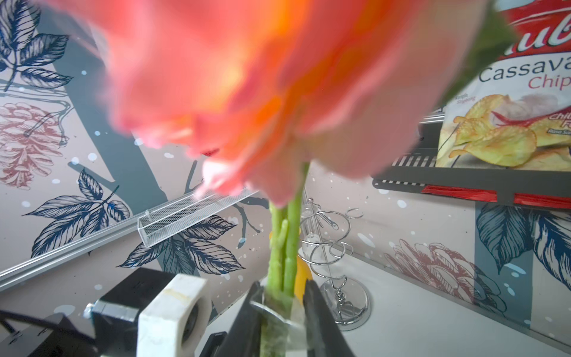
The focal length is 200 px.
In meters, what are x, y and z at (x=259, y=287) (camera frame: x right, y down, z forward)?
(-0.011, 0.045, 0.087)

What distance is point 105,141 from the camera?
1.654ft

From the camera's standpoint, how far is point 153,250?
1.911 feet

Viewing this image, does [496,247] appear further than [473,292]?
No

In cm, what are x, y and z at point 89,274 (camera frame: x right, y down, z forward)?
(-49.1, 23.2, 50.3)

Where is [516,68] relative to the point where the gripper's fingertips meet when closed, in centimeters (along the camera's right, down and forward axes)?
(30.9, -18.4, 17.0)

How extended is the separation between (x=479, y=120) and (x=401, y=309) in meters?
0.444

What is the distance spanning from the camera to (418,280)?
58.6cm

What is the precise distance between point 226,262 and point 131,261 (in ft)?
0.920

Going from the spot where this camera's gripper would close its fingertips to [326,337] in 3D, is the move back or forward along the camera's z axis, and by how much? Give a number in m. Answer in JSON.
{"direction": "back", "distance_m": 0.033}

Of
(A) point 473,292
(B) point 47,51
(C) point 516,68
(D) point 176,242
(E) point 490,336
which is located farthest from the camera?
(D) point 176,242

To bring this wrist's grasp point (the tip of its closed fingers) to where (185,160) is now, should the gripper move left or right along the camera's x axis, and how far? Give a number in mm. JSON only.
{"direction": "left", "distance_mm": 305}

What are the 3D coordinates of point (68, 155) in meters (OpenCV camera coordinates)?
(-0.506, -0.045, 0.467)

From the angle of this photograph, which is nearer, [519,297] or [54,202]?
[519,297]

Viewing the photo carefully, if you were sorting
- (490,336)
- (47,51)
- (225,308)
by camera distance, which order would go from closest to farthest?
1. (490,336)
2. (47,51)
3. (225,308)

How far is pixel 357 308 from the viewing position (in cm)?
51.9

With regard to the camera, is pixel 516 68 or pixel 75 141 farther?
pixel 75 141

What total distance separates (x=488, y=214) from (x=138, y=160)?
33.41 inches

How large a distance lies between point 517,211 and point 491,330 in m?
0.241

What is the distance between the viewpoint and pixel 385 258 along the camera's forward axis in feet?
2.162

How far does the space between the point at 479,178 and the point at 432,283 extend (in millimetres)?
424

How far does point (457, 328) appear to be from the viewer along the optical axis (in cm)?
43.8

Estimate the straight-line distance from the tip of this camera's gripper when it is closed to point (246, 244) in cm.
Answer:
70.5

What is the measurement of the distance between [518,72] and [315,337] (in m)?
0.400

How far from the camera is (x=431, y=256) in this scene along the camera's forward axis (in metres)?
0.543

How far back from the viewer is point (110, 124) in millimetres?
507

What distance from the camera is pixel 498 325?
0.424 m
